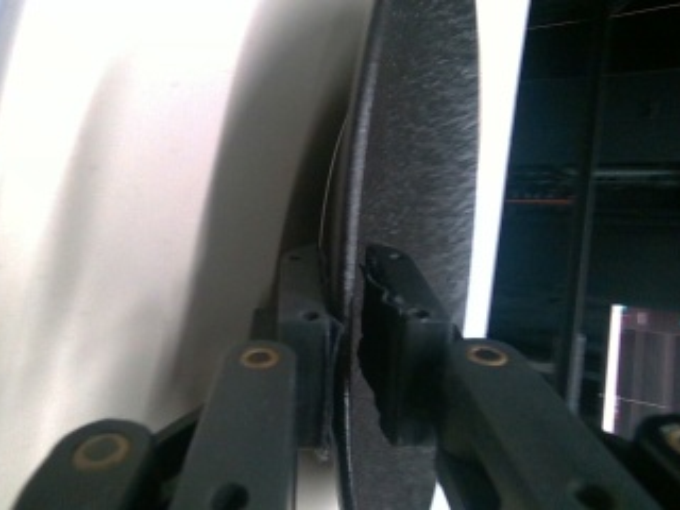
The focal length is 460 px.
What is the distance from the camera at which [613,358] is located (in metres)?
1.53

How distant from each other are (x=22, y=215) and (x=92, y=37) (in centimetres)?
3.2

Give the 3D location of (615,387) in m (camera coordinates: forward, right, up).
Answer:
(1.514, 0.859, -0.417)

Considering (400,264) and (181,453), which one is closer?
(181,453)

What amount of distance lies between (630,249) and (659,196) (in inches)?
10.61

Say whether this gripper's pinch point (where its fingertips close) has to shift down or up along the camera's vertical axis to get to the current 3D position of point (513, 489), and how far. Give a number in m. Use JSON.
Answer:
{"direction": "down", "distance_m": 0.019}

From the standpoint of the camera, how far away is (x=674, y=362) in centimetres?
147.8

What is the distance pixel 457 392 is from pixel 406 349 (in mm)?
12

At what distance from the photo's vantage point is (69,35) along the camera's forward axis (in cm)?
7.0

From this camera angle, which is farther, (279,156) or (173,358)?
(279,156)

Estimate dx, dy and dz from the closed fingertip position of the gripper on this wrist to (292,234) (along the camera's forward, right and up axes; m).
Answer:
(0.006, -0.012, 0.012)

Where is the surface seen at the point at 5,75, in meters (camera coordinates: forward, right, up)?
(0.062, -0.048, 0.026)

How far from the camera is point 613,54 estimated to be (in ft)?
4.40

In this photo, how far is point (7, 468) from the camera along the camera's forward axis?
0.220ft

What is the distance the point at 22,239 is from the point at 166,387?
0.143 ft

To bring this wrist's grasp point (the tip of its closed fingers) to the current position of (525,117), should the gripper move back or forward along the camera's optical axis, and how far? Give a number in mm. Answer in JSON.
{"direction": "forward", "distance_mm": 1351}

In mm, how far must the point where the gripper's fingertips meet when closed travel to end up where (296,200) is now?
24

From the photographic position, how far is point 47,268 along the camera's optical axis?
7.1 cm

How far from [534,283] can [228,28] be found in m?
1.83

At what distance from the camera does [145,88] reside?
8.4cm

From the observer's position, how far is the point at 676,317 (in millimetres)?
1500

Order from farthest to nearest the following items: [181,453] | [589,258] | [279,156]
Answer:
[589,258], [279,156], [181,453]

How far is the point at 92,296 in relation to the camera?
78 mm

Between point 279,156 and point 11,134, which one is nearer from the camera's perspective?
point 11,134

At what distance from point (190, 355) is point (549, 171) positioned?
1.68m

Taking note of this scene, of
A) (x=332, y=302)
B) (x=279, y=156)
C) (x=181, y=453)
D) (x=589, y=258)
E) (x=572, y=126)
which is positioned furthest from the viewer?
(x=589, y=258)

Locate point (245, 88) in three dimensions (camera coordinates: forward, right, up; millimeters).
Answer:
(109, -23, 40)
